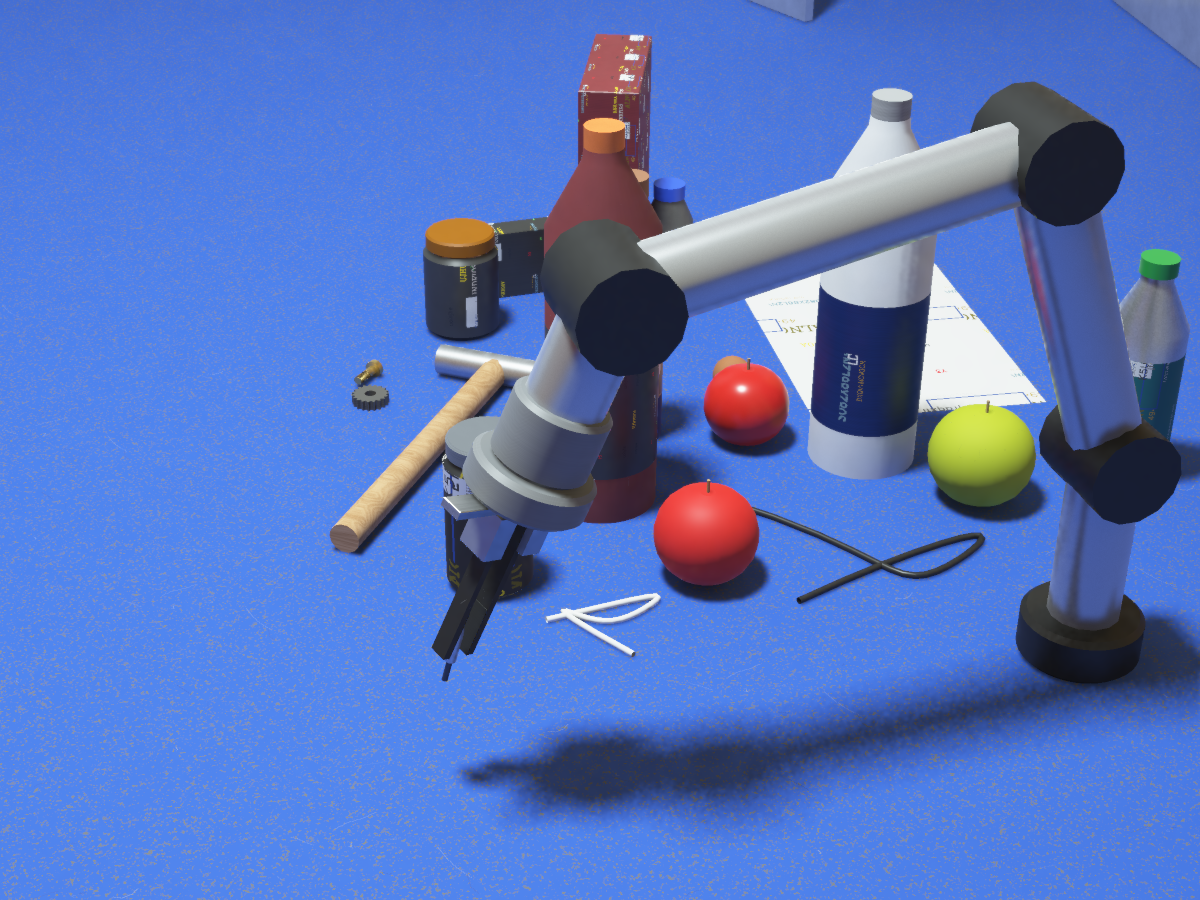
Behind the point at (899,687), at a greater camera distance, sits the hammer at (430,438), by 0.24m.
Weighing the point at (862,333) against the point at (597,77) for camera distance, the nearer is the point at (862,333).
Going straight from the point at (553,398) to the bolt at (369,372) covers 0.63m.
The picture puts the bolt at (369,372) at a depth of 1.66m.
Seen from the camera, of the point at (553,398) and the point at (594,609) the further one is the point at (594,609).
